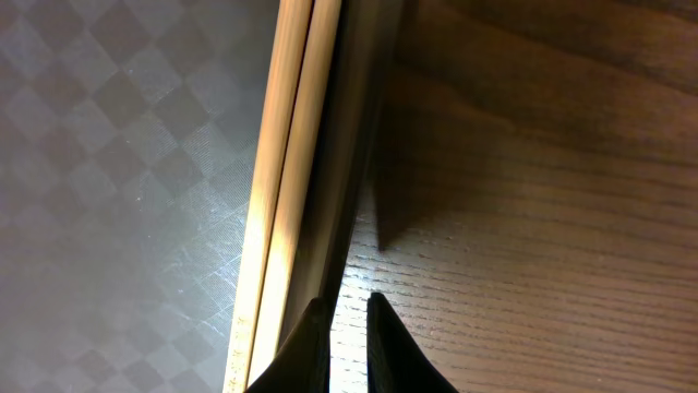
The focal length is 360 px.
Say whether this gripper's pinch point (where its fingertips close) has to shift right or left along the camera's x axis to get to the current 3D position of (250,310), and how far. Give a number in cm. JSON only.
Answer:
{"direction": "left", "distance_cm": 2.7}

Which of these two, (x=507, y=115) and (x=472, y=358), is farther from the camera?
(x=472, y=358)

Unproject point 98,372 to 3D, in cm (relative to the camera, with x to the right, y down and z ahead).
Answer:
(-9.3, 6.7, 13.2)

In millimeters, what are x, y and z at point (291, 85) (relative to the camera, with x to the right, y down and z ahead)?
(-13, -26, 84)

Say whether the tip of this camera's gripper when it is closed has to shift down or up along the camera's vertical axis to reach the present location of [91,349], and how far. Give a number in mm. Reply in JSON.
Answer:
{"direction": "down", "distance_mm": 22}

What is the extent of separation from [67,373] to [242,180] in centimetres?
10.9

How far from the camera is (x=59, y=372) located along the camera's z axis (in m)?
0.133

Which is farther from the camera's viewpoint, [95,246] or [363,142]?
[95,246]

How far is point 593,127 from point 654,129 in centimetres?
1.6

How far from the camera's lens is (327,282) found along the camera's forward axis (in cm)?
9.4

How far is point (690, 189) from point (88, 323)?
0.640 feet

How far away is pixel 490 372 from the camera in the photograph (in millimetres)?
120

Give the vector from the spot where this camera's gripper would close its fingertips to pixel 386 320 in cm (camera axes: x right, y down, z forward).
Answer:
(0.9, -0.9, -2.1)

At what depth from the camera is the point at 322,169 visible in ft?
0.298

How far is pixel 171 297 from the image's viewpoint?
117mm

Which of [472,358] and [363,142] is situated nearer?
[363,142]

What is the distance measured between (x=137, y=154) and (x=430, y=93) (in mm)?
84

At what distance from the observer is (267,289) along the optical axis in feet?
0.319

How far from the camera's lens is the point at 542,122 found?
0.095 meters

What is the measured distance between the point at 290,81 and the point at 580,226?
9.1cm

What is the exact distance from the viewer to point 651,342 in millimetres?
113

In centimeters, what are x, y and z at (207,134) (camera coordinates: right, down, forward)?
(-3.8, -1.6, 9.7)

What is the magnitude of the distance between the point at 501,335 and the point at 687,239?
60mm

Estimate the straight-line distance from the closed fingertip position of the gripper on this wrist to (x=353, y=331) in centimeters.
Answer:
2.6

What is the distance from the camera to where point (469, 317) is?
11.4 centimetres
